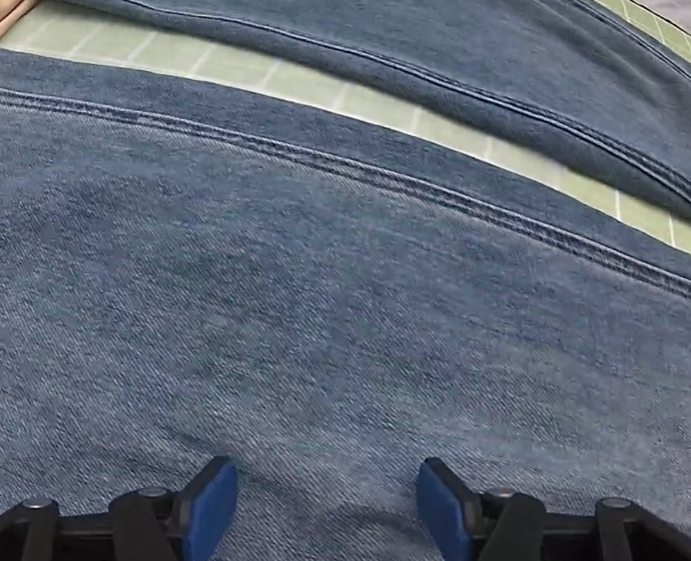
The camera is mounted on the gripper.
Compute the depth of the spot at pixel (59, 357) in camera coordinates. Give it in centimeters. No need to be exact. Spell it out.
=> Sixteen centimetres.
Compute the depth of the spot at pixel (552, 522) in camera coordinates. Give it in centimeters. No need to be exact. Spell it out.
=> Nine centimetres.
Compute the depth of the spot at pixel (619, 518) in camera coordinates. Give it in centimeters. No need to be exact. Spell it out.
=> Eight centimetres.
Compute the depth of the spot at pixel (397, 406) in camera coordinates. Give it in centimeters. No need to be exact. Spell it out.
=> Seventeen centimetres.
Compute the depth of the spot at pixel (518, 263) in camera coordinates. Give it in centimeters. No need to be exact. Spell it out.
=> Twenty-one centimetres.
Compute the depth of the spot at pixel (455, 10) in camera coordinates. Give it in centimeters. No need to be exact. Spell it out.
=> Thirty-one centimetres.
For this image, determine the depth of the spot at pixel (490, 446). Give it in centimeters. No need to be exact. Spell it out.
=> Seventeen centimetres.
